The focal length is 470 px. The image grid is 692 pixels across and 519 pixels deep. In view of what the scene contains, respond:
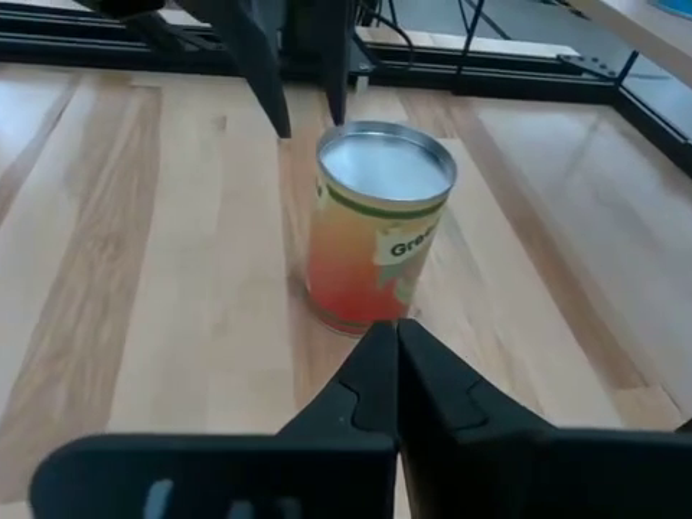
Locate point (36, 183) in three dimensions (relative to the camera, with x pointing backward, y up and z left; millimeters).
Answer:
(-328, 54, 220)

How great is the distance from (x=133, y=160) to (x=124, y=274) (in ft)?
0.40

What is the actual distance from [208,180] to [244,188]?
0.093ft

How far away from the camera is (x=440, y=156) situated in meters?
0.23

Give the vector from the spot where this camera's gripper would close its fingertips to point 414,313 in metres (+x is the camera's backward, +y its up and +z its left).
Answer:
(-0.181, -0.014, -0.032)

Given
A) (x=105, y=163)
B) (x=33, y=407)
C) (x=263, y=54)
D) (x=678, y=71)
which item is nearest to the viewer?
(x=263, y=54)

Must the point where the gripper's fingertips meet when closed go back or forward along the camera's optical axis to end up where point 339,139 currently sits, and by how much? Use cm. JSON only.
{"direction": "forward", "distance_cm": 11.7}

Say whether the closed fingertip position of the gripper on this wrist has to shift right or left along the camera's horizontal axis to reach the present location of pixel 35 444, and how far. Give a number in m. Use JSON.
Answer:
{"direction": "left", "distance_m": 0.149}

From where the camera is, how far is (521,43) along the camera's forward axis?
61.1 centimetres

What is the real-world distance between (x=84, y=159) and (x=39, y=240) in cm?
9.0

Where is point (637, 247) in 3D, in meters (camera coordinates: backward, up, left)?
(-0.368, 0.010, -0.231)

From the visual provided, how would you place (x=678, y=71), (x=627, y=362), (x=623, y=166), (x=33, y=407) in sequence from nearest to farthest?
(x=33, y=407) → (x=678, y=71) → (x=627, y=362) → (x=623, y=166)

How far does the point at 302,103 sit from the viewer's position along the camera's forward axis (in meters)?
0.46

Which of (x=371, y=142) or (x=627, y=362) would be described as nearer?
(x=371, y=142)

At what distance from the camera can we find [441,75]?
513 mm

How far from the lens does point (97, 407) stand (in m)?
0.22

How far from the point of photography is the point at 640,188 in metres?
0.43

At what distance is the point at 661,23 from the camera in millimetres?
281

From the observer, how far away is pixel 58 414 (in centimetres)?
21.7

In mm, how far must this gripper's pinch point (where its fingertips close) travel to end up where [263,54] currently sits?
145

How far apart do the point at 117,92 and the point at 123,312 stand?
0.27 meters

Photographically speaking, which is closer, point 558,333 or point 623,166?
point 558,333

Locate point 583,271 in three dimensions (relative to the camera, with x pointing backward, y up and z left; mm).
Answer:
(-338, -9, -172)

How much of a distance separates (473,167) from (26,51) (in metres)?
0.44

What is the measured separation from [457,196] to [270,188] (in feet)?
0.50

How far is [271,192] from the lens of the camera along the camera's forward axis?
356 mm

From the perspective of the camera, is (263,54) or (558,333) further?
(558,333)
